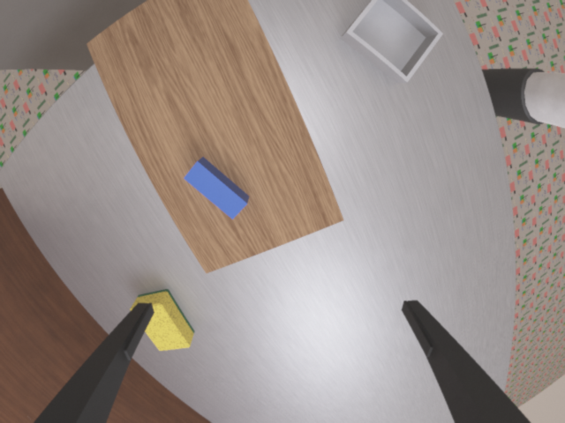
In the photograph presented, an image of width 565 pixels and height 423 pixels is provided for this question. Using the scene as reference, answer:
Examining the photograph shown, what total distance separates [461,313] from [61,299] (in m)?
0.864

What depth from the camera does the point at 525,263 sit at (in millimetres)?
1496

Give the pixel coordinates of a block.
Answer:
(217, 188)

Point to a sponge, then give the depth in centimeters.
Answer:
(166, 322), 41.9 centimeters

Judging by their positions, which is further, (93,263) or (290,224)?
(93,263)

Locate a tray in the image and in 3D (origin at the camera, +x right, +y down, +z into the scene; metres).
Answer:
[392, 37], at (0.137, -0.217, 0.305)

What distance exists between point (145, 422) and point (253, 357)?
394mm

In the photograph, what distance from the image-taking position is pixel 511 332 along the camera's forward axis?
0.520 meters

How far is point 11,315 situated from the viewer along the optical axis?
0.381 m

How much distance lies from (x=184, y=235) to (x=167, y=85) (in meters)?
0.209

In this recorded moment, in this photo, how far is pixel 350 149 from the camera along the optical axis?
0.363 meters

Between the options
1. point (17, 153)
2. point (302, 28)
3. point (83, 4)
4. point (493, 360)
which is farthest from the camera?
point (493, 360)

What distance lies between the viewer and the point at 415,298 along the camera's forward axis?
0.458 metres

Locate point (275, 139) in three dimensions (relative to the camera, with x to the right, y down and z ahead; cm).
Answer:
(-0.8, -8.9, 35.7)

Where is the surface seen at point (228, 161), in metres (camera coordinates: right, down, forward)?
(-0.069, -0.063, 0.366)

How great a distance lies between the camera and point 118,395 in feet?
1.754

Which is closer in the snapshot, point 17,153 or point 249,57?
point 249,57

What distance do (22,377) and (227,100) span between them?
62.1 cm

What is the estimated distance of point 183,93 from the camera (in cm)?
33.2

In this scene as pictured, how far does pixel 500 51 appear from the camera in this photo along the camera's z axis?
3.364ft
